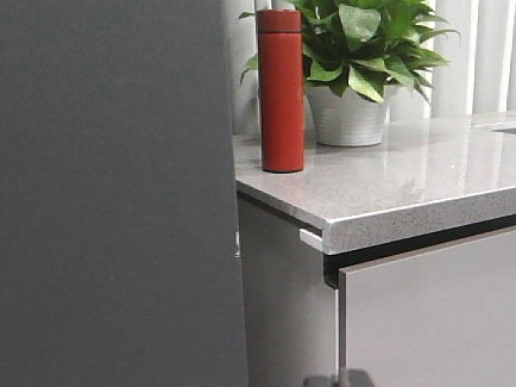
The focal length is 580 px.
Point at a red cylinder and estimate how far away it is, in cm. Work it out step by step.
Location: (278, 25)
Edge pixels: (279, 9), (284, 171)
Size in the image = √((284 − 279)² + (171 − 9)²) = 162 px
Actual size ≈ 23.6 cm
Depth = focal length × actual size ÷ size in the image = 580 × 23.6 ÷ 162 = 84.5 cm
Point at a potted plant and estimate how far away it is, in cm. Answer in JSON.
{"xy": [365, 30], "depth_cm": 98.5}
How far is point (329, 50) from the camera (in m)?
1.023
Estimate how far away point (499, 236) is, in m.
0.869
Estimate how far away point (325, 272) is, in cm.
74.3
